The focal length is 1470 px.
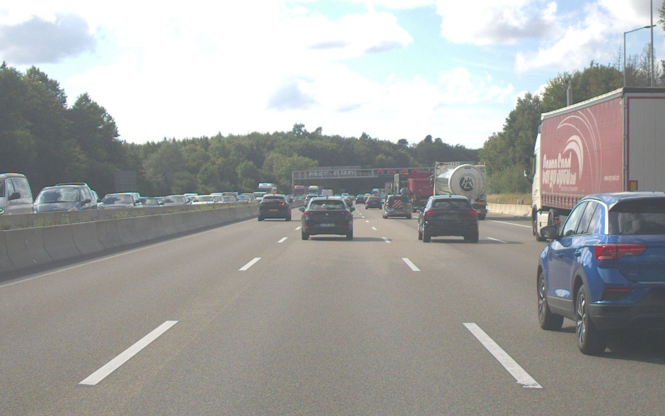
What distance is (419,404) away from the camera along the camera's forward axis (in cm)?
1073

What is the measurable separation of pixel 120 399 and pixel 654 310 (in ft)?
14.4

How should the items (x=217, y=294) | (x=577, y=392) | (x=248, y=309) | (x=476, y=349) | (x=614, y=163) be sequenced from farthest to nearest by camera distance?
(x=614, y=163)
(x=217, y=294)
(x=248, y=309)
(x=476, y=349)
(x=577, y=392)

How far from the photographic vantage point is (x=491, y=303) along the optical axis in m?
20.4

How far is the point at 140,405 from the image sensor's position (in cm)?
1069

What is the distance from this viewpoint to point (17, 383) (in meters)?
11.8

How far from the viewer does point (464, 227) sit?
149 ft

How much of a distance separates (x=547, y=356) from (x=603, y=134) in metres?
25.0

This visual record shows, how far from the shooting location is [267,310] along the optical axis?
19279 mm

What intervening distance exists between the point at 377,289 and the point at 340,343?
27.7ft

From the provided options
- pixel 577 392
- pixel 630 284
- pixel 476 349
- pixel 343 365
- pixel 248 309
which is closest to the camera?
pixel 577 392

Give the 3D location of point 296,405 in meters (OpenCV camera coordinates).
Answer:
(-0.26, 1.41, 10.58)

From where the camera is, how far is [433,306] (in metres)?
19.9

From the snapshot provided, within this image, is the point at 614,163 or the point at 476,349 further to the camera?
the point at 614,163

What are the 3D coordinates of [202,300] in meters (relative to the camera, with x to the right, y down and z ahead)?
(-1.86, 1.30, 21.06)

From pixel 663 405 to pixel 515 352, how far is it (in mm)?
3571

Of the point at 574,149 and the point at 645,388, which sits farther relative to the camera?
the point at 574,149

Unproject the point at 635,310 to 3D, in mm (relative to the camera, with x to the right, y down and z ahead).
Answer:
(2480, 832, 12037)

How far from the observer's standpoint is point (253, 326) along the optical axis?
1704 cm

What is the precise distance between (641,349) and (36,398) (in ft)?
16.2

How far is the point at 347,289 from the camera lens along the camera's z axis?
77.4 feet

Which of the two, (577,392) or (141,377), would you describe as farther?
(141,377)

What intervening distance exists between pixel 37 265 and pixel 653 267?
19.1m
